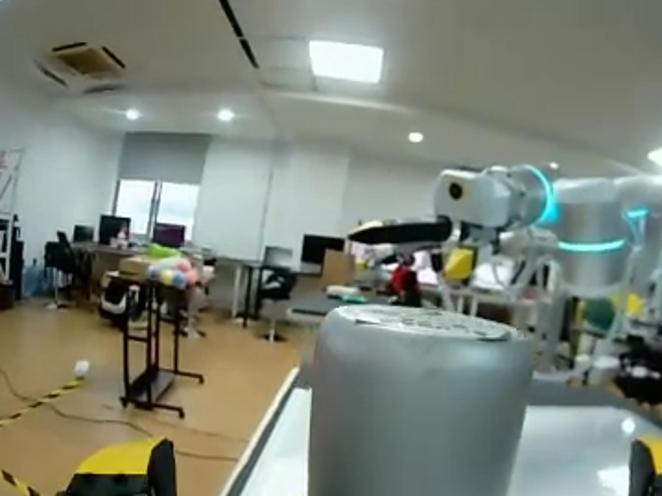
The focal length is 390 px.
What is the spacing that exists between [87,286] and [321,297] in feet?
11.960

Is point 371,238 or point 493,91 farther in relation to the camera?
point 493,91

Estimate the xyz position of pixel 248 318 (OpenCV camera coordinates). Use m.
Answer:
(-1.074, 0.869, 4.859)

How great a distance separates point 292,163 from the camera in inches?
196.33

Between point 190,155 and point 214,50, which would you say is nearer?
point 214,50

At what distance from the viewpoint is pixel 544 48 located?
2.211 meters

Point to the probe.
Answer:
[417,467]

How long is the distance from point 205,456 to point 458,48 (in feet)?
10.101

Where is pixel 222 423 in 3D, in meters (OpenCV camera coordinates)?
(-0.655, 0.966, 2.009)

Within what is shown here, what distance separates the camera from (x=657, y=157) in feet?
10.345

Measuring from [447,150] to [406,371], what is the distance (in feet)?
16.387

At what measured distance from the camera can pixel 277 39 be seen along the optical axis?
2873 mm

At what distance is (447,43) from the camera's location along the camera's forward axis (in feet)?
8.294

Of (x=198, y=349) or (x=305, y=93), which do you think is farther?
(x=305, y=93)

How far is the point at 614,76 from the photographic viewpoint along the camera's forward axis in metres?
2.177

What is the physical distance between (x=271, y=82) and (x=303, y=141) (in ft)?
4.384

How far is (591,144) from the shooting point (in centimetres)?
349.2

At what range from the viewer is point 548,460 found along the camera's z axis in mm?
361
